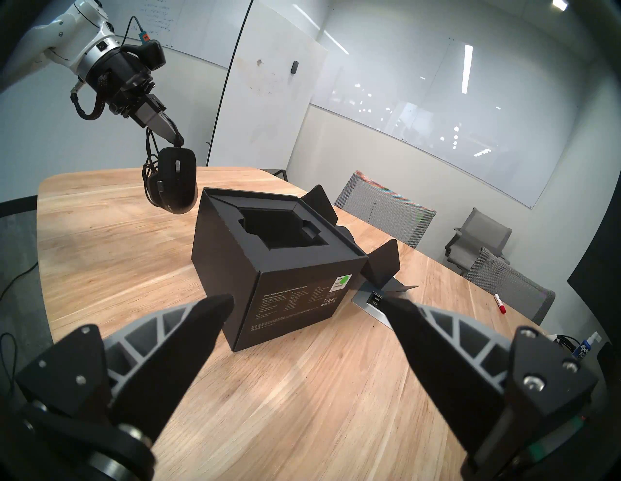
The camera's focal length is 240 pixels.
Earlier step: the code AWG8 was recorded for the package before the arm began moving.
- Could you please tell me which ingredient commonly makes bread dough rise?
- Yeast
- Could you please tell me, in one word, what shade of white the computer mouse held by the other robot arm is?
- Black
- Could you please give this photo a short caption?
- Robot workspace with open black box
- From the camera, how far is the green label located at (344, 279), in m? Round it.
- About 0.4 meters
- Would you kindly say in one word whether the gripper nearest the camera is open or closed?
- Open
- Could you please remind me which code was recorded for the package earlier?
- The code recorded for the package was AWG8.
